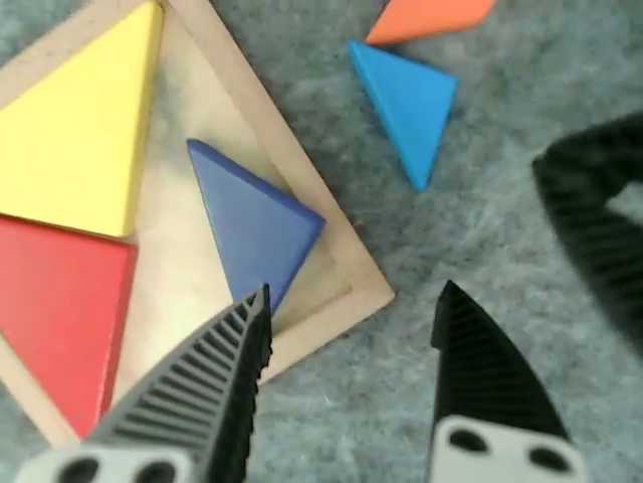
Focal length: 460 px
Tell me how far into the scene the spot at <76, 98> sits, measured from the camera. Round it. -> It's roughly 0.12 meters from the lens.
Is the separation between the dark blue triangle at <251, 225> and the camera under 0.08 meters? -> No
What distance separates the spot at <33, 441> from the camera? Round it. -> Roughly 0.16 meters from the viewpoint.
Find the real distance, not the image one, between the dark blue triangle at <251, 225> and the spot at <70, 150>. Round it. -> About 0.05 meters.
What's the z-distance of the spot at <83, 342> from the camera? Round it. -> I'd estimate 0.14 meters.
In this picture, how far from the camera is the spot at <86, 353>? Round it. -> The spot at <86, 353> sits about 0.14 meters away.
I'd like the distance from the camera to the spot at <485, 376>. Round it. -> It's 0.09 meters away.
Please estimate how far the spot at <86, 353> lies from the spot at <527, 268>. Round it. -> Roughly 0.13 meters.
